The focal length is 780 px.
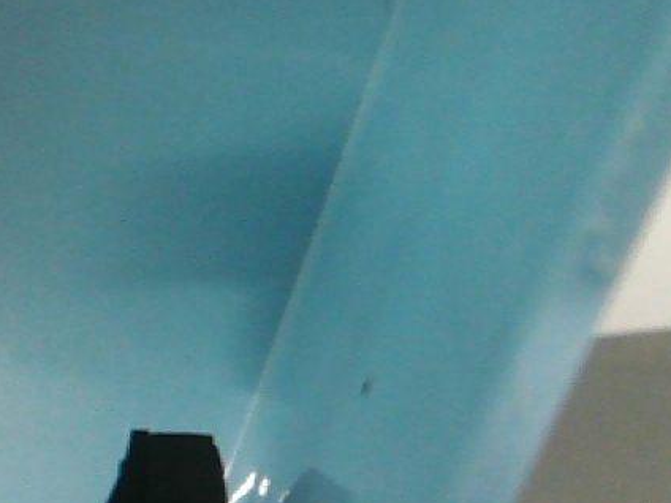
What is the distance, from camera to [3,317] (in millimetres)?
135

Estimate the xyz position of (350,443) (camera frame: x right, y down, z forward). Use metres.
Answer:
(0.002, 0.022, 0.090)

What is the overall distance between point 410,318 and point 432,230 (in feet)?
0.034

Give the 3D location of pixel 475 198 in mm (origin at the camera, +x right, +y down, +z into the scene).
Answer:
(13, -5, 75)

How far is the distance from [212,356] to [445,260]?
0.258 ft

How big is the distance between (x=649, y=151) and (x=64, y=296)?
0.317 ft

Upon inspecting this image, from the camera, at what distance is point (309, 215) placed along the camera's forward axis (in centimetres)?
14.2

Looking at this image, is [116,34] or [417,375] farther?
[116,34]

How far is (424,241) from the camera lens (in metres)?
0.088

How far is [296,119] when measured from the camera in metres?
0.134

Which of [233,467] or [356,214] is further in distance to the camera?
[233,467]

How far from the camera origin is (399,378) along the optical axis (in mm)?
79

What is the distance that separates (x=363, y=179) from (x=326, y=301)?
0.020 m

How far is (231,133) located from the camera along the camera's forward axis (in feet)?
0.435

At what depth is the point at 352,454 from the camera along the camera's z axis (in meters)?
0.088

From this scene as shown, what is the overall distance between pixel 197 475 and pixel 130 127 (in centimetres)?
6.1

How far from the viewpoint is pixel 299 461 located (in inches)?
4.43

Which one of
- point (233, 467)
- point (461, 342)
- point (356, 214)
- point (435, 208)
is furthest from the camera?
point (233, 467)

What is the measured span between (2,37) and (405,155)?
0.219 feet

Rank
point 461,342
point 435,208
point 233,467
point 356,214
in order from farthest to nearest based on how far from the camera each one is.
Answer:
point 233,467, point 356,214, point 435,208, point 461,342

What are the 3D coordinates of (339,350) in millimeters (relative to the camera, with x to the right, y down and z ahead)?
(1, 14, 108)

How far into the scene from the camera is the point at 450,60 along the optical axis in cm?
9.9
